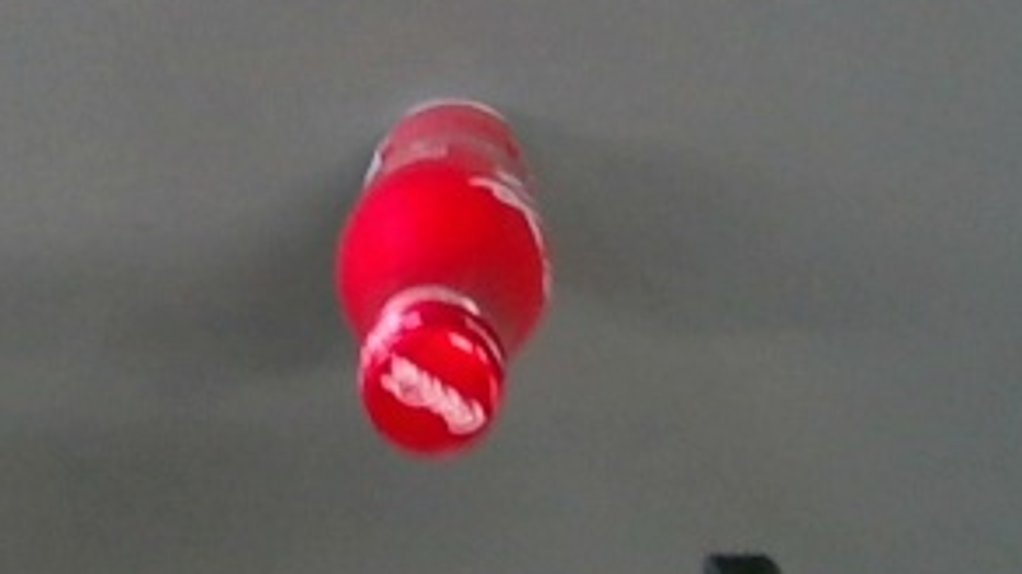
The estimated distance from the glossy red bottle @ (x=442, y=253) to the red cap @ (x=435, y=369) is 4 centimetres.
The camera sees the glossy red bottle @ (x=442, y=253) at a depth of 29 centimetres.
